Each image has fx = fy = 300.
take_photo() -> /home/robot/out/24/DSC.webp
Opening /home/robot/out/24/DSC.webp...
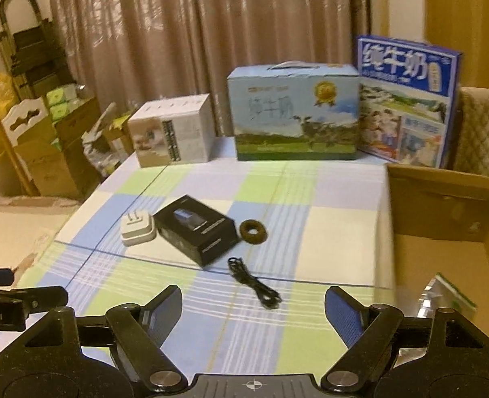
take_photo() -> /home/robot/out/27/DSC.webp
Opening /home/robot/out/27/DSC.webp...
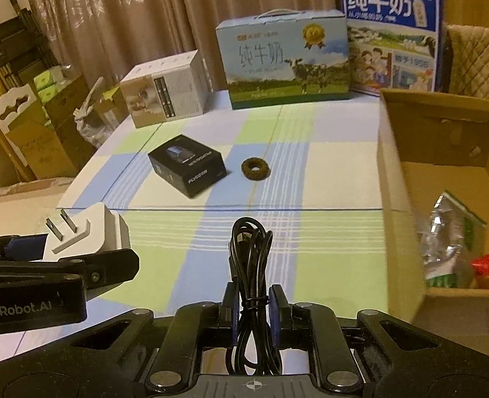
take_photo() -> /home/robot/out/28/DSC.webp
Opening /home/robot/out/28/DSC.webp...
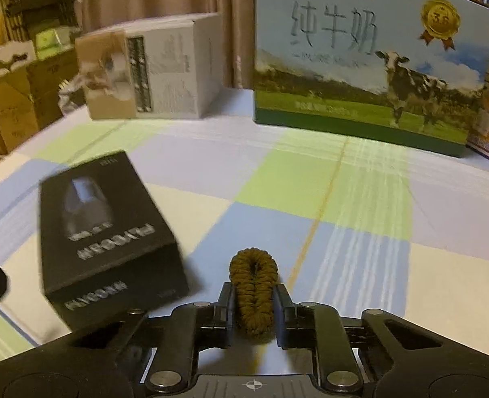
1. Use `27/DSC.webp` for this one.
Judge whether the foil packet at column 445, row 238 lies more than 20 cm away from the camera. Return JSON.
{"answer": true}
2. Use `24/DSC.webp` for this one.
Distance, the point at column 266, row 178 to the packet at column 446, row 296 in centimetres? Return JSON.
{"answer_cm": 42.1}
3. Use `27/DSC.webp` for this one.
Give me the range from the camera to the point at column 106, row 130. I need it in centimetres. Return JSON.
{"answer_cm": 117.3}
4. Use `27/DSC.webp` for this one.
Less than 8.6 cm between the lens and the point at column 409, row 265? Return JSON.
{"answer": false}
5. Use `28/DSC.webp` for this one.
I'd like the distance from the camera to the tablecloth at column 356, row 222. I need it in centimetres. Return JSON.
{"answer_cm": 22.3}
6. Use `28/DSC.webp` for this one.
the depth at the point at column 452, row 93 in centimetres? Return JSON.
{"answer_cm": 27.0}
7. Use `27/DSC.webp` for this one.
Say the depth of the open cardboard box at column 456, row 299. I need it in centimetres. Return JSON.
{"answer_cm": 14.9}
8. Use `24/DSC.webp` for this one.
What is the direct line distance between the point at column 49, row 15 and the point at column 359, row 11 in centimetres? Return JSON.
{"answer_cm": 191.3}
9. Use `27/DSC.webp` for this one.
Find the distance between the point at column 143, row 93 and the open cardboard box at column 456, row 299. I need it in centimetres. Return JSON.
{"answer_cm": 70.6}
